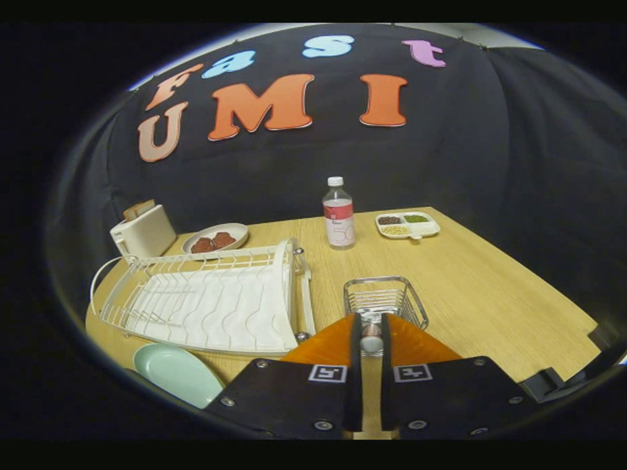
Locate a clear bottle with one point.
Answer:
[338,215]

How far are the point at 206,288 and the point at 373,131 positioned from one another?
662 mm

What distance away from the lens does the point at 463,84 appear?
0.480 metres

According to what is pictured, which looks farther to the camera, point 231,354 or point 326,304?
point 326,304

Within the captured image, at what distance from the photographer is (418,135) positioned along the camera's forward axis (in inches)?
23.85

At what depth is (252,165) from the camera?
2.201 ft

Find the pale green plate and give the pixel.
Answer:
[175, 373]

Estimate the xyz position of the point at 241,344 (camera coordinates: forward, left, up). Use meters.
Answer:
(0.267, 0.110, -0.170)

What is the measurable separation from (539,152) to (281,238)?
0.942 meters

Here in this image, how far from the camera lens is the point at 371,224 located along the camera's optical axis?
61.5 centimetres

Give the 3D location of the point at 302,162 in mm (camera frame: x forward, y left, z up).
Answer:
(665, 43, 257)

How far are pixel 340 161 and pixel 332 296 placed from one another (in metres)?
0.493

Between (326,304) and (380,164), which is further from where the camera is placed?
(380,164)

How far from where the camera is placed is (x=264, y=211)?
742 mm

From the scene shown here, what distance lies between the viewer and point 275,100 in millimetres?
563

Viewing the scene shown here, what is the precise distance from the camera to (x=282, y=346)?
260mm

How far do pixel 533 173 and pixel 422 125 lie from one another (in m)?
0.469

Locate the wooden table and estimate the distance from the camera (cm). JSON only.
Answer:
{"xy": [488, 285], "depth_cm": 29.5}

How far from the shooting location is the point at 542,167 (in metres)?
0.428

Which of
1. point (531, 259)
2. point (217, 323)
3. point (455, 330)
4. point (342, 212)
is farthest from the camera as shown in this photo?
point (531, 259)

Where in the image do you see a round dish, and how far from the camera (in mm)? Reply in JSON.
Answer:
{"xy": [217, 238], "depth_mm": 606}

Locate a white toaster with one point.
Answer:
(143, 231)

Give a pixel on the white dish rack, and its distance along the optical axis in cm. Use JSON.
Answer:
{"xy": [208, 297], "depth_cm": 37.5}
